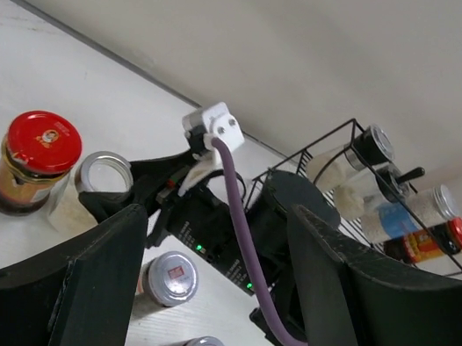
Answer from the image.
**Give me the side offset to the silver-lidded bottle at (168, 282), measured from the fingertips. In inches, please.**
left 2.5

**From the fingertips, how far forward (along the gripper axis) is the silver-lidded bottle at (168, 282)? In inches, please. Leave out the unit.**
2.6

